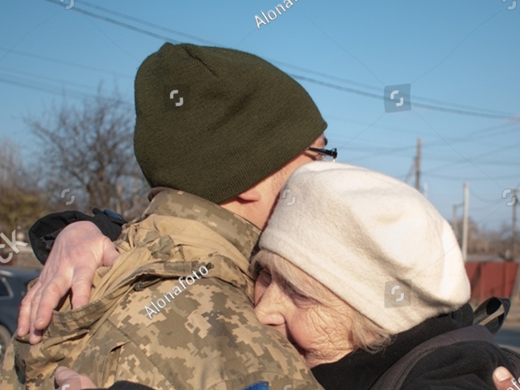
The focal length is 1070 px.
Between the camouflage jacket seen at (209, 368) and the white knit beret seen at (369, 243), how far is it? roughly 0.26 meters
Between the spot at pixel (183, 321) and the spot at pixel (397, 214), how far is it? roughly 0.30 meters
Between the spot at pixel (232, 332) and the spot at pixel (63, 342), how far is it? roughly 0.23 meters
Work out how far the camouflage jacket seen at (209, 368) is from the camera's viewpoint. roughly 1.23 meters
